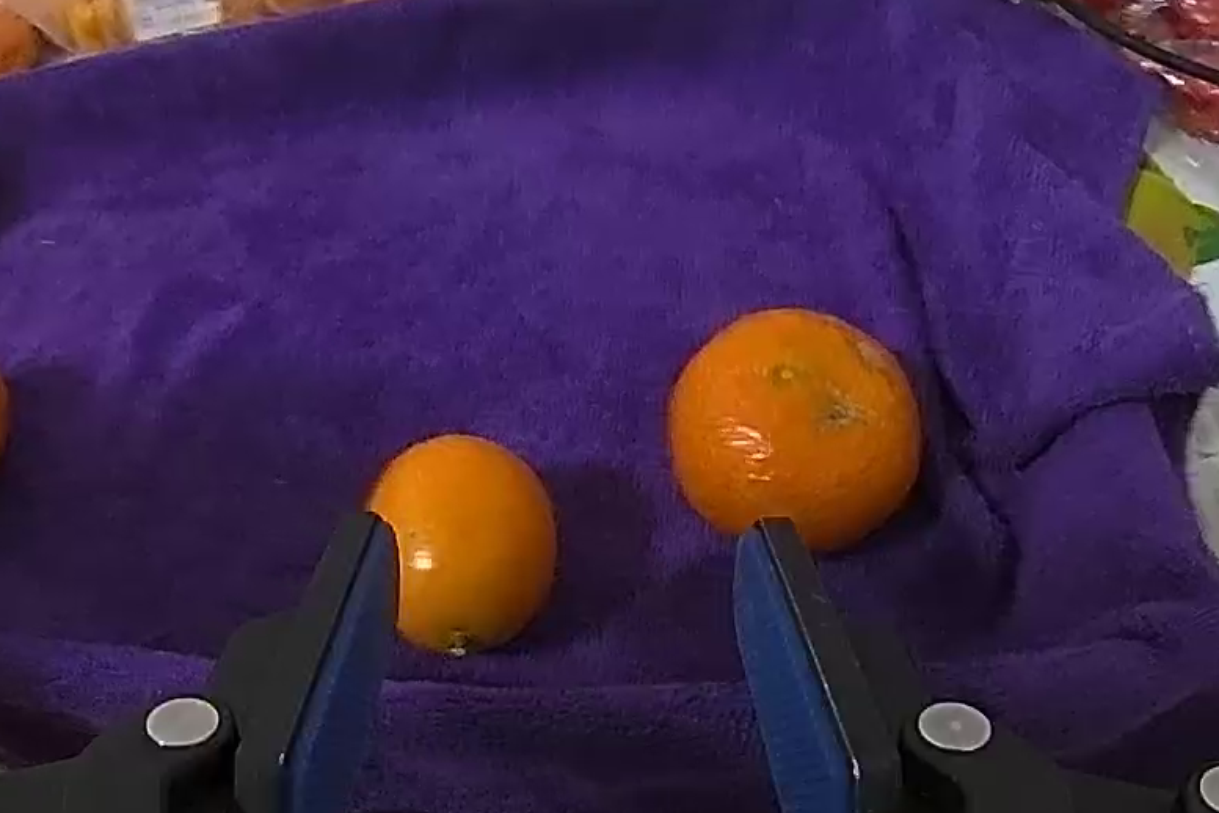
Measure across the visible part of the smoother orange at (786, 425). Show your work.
Real span ≈ 4.2 cm
Endpoints: (669, 402), (919, 452)
Span in the image = sqrt((919 - 669)^2 + (452 - 402)^2) = 255 px
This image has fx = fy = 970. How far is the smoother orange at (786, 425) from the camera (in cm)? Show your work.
Distance from the camera = focal length * real span / span in the image = 970 * 4.2 / 255 = 16.0 cm
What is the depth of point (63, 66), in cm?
28.8
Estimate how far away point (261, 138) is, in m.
0.29
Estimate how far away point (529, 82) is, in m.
0.27
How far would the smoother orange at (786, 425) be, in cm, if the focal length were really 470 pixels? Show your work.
Distance from the camera = focal length * real span / span in the image = 470 * 4.2 / 255 = 7.7 cm
